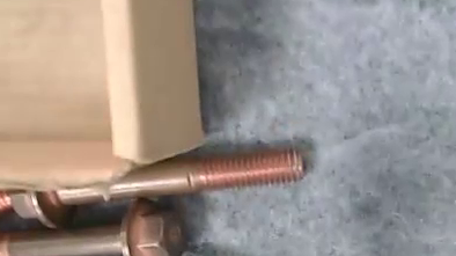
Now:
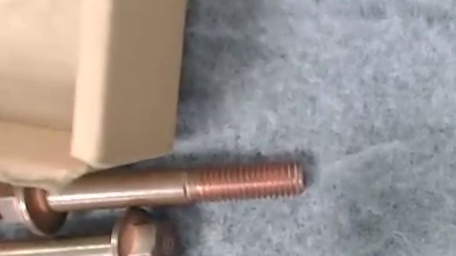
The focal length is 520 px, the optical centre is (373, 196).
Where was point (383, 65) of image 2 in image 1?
[378, 50]
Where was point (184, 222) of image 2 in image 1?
[190, 210]
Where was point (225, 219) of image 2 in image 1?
[228, 206]
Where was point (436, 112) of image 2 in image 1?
[431, 95]
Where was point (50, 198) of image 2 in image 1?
[60, 192]
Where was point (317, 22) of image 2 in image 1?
[312, 10]
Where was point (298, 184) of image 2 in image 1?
[298, 171]
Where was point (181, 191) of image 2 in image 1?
[185, 181]
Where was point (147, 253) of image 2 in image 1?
[155, 243]
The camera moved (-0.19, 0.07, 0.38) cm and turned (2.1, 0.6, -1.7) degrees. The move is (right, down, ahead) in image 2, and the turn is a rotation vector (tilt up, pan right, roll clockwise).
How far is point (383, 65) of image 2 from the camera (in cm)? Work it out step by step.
Same point in image 1: (378, 50)
Lens distortion: small
Corrected for the turn = (378, 50) rotated by (-2.1, -0.6, 1.7) degrees = (377, 70)
Shift in x = 377 − 383 = -6 px, too small to triangulate
Depth ≈ 13.9 cm
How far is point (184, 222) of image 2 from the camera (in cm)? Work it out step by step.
Same point in image 1: (190, 210)
Lens distortion: small
Corrected for the turn = (190, 210) rotated by (-2.1, -0.6, 1.7) degrees = (183, 224)
Shift in y = 224 − 222 = 2 px, too small to triangulate
Depth ≈ 14.7 cm
